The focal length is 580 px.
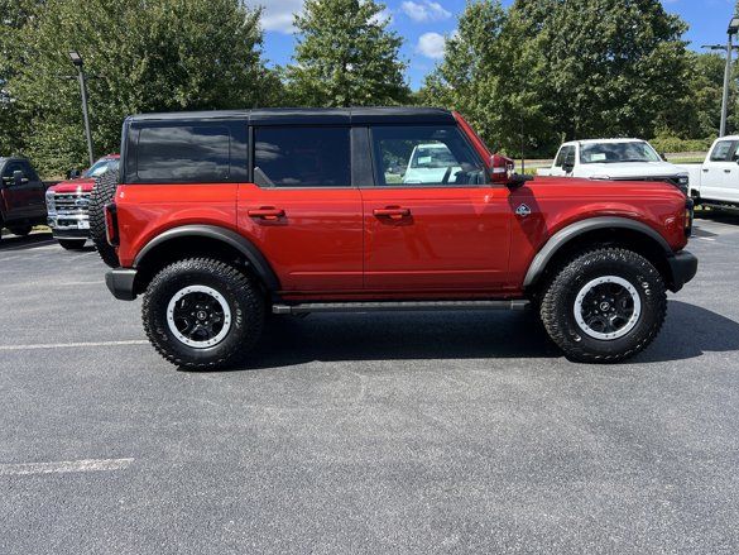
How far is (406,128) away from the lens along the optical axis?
178 inches

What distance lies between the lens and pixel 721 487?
9.02ft

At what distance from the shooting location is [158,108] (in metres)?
21.6

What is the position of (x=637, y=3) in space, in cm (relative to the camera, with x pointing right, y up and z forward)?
(1665, 1703, 3560)

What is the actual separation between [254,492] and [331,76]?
26.2 meters

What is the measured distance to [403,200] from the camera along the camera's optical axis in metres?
4.37

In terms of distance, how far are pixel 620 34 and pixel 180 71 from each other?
27.5m

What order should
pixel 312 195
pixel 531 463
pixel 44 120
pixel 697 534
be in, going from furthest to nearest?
pixel 44 120, pixel 312 195, pixel 531 463, pixel 697 534

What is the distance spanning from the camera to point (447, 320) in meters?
5.87

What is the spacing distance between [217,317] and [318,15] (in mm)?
26381

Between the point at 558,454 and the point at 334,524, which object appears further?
the point at 558,454

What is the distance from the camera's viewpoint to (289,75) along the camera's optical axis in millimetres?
28096

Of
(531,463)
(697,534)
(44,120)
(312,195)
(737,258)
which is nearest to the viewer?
(697,534)

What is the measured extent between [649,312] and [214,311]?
340cm

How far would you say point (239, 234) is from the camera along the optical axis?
4.44m

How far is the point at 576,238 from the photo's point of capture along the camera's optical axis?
14.6 feet

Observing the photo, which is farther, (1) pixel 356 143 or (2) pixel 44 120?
(2) pixel 44 120

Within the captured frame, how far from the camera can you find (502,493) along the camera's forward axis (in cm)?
278

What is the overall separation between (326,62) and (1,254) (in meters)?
18.5

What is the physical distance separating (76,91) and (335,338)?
20.1m

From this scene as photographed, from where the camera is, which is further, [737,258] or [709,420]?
[737,258]

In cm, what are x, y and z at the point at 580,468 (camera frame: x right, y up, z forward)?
(110, -99, 297)

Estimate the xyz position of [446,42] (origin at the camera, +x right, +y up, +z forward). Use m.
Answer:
(3.14, 9.55, 23.46)
